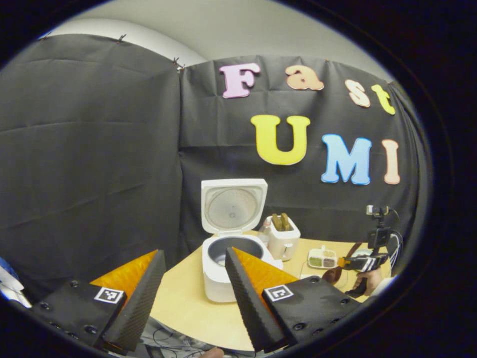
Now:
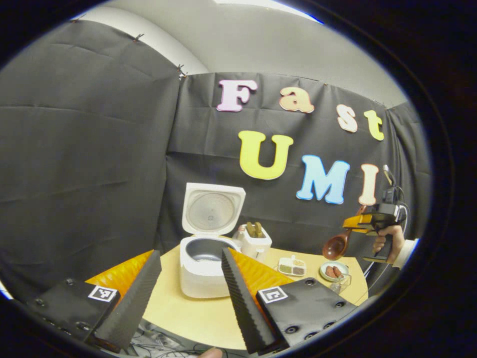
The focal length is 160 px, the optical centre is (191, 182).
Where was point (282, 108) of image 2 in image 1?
[291, 88]
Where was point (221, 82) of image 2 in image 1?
[221, 69]
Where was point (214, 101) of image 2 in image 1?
[219, 89]
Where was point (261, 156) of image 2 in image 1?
[278, 140]
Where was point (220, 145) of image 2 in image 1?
[233, 133]
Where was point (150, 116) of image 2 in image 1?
[155, 113]
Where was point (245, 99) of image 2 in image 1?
[250, 82]
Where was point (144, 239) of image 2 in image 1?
[167, 241]
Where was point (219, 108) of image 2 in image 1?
[225, 95]
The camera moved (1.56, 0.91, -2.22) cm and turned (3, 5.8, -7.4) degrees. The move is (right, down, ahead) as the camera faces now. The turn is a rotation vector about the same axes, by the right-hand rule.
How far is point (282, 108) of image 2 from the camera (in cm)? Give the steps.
In image 1: (291, 88)
Lens distortion: too large to triangulate
Depth by eye ≈ 84.5 cm
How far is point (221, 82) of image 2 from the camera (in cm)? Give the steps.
In image 1: (221, 69)
Lens distortion: too large to triangulate
Depth by eye ≈ 107.8 cm
